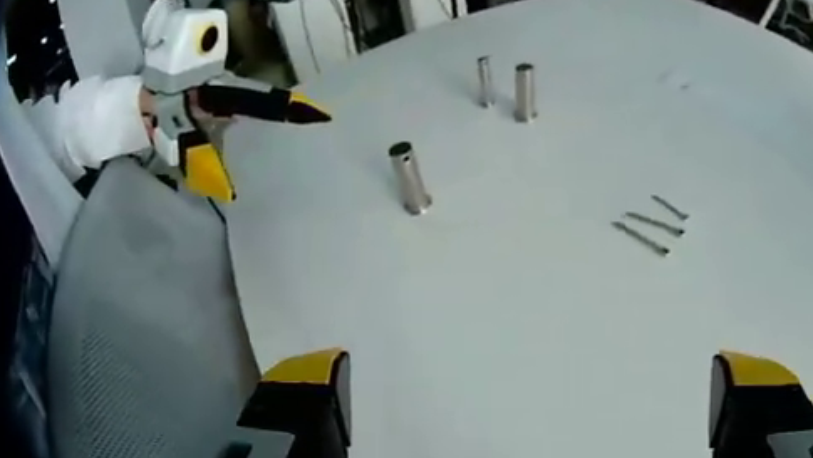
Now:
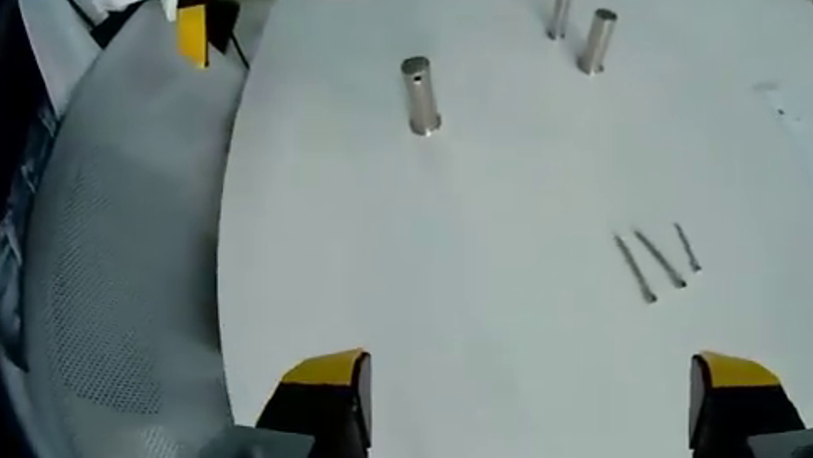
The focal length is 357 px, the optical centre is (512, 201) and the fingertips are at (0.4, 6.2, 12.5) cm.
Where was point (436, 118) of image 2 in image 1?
[426, 198]
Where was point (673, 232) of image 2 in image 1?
[655, 202]
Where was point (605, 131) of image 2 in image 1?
[564, 155]
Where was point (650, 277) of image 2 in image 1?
[653, 237]
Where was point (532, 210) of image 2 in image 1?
[538, 231]
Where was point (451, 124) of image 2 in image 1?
[440, 196]
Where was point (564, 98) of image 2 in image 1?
[518, 144]
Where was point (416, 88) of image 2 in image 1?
[406, 168]
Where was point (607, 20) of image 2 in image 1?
[527, 71]
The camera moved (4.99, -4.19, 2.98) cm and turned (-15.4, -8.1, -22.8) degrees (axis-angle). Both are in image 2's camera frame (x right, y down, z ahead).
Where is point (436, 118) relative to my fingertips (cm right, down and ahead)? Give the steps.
Match in image 1: (426, 198)
Lens distortion: small
With the camera's turn undone = (426, 198) rotated by (15.4, 8.1, 22.8) degrees = (501, 78)
Disparity in x = 501 − 436 = 65 px
Pixels from centre = 501 − 512 = -11 px
Depth = (focal length × move right − pixels from centre × move ahead) ÷ disparity = (357 × 4.99 − (-11) × 2.98) ÷ 65 = (1781.43 − (-32.78)) ÷ 65 = 1814.21 ÷ 65 = 27.9 cm
Right of the camera ≈ -6.2 cm
Down from the camera ≈ -6.7 cm
Offset = (right, down, depth) − fingertips = (-6.2, -6.7, 27.9) − (0.4, 6.2, 12.5) = (-6.6, -12.9, 15.4) cm
Between the fingers? no
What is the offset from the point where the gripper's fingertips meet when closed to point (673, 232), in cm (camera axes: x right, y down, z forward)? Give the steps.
Match in image 1: (655, 202)
Lens distortion: small
With the camera's turn undone = (655, 202) rotated by (15.4, 8.1, 22.8) degrees = (726, 175)
Disparity in y = 175 − 232 = -57 px
Pixels from centre = 175 − 201 = -26 px
Depth = (focal length × move down − pixels from centre × move ahead) ÷ disparity = (357 × (-4.19) − (-26) × 2.98) ÷ (-57) = (-1495.83 − (-77.48)) ÷ (-57) = -1418.35 ÷ (-57) = 24.9 cm
Right of the camera ≈ 12.0 cm
Down from the camera ≈ 2.4 cm
Offset = (right, down, depth) − fingertips = (12.0, 2.4, 24.9) − (0.4, 6.2, 12.5) = (11.6, -3.8, 12.4) cm
Between the fingers? no
